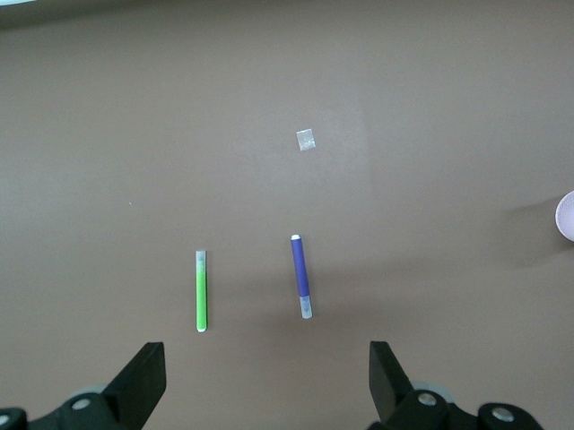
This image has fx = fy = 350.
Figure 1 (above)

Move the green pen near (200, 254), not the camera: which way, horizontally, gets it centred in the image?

Right.

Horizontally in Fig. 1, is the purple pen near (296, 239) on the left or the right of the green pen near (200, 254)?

Right.

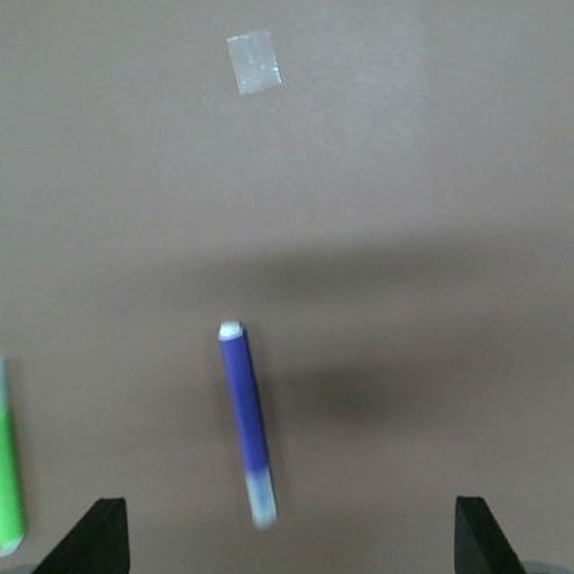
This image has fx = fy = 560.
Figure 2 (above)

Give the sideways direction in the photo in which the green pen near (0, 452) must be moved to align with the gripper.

Right.

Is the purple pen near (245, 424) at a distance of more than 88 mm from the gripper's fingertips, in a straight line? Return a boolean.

True

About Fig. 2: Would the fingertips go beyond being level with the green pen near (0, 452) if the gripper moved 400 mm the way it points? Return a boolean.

True

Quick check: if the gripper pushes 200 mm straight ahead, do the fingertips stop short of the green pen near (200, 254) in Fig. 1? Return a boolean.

True

